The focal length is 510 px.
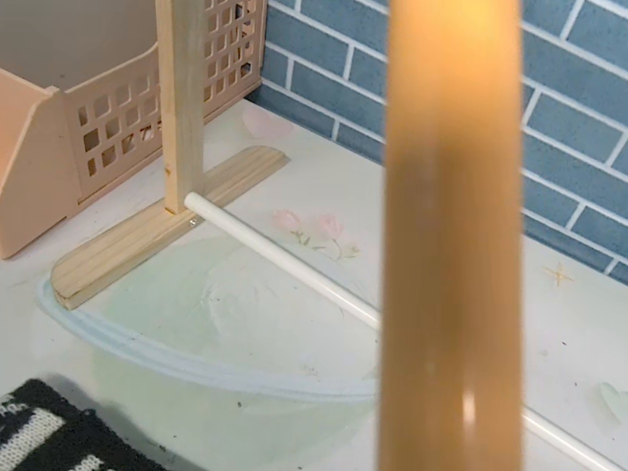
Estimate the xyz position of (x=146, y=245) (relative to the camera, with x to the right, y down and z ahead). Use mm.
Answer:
(-119, 9, 417)

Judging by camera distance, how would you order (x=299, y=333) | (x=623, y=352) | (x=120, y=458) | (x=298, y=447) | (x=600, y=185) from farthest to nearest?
(x=600, y=185) > (x=623, y=352) > (x=299, y=333) > (x=298, y=447) > (x=120, y=458)

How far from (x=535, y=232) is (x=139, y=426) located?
1.393 feet

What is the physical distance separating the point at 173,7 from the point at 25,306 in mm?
203

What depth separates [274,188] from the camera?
505 mm

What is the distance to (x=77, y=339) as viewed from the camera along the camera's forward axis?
0.365 m

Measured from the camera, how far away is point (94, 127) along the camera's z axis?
1.381 ft

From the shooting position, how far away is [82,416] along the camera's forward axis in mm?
302

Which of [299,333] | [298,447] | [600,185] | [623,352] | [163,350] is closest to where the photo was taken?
[298,447]

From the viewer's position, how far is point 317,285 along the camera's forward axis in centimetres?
41.5

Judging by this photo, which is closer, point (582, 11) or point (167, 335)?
point (167, 335)

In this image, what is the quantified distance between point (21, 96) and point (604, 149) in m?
0.473

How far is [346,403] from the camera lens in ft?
1.162

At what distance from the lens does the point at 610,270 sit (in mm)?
517

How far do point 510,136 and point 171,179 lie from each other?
394mm

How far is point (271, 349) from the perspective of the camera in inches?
14.88

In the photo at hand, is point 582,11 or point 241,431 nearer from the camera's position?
point 241,431

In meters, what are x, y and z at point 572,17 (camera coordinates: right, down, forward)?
(0.226, -0.178, 0.419)

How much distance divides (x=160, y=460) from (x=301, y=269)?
16.1 centimetres

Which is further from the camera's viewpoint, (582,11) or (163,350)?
(582,11)

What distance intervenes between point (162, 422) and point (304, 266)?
0.487ft

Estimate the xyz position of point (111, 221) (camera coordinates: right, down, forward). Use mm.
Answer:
(-150, -8, 440)

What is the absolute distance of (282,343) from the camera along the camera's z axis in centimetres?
38.4
